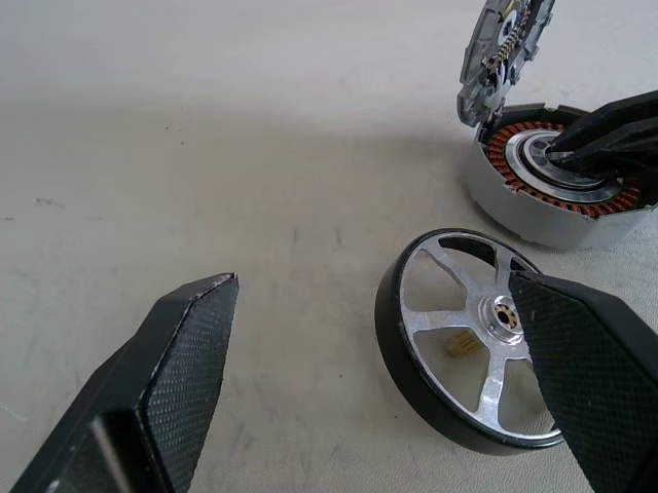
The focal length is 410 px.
Prompt: In this picture, how far from the camera is pixel (x=457, y=451)? Answer in a sentence.
Response: The camera sees pixel (x=457, y=451) at a depth of 5.5in.

Prompt: Please report the distance between the lens and pixel (x=405, y=200). Answer in a sentence.
Response: Pixel (x=405, y=200) lies at roughly 8.8in from the camera.

Prompt: Checking: how far is pixel (x=305, y=289) from my camera right now? Answer in a sentence.
Response: From where the picture was taken, pixel (x=305, y=289) is about 7.2in away.

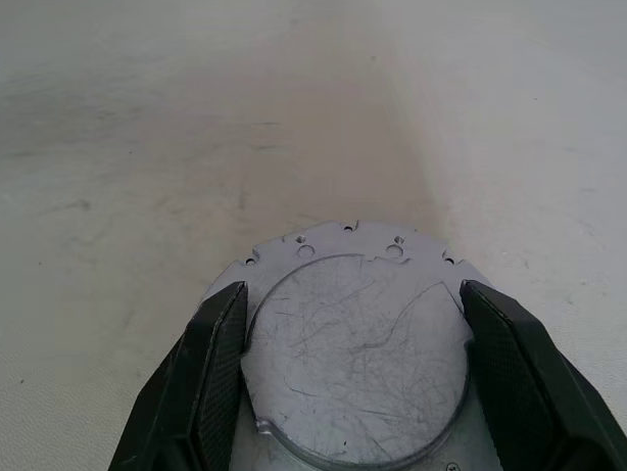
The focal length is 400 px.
Prompt: In this picture, how far from the camera is pixel (x=202, y=195)? Answer in a sentence.
Response: The camera sees pixel (x=202, y=195) at a depth of 7.1in.

Prompt: Please report the distance between the lens and pixel (x=393, y=305). Answer in a sentence.
Response: Pixel (x=393, y=305) lies at roughly 4.0in from the camera.

Prompt: Checking: how far is pixel (x=503, y=230) from my camera right now? Answer in a sentence.
Response: From where the picture was taken, pixel (x=503, y=230) is about 6.5in away.

